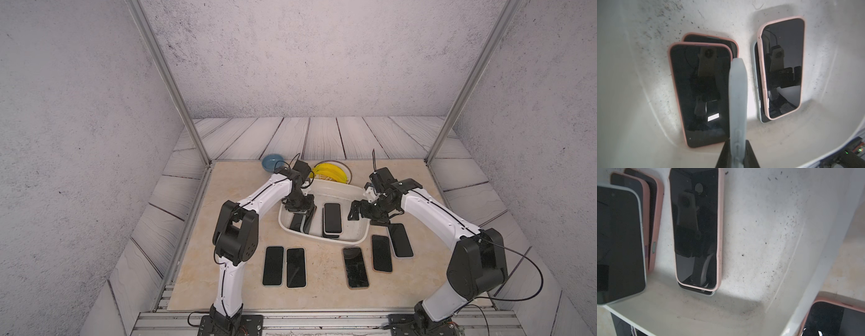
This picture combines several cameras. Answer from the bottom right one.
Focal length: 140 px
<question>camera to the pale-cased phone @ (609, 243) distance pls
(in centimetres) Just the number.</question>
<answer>17.5</answer>
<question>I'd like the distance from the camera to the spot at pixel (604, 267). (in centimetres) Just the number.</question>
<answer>17.5</answer>
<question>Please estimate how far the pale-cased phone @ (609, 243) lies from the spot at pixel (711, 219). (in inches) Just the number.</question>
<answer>5.2</answer>
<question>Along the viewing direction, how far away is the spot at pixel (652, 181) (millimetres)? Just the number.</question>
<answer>213</answer>
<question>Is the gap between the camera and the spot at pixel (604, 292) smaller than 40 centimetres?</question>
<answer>yes</answer>
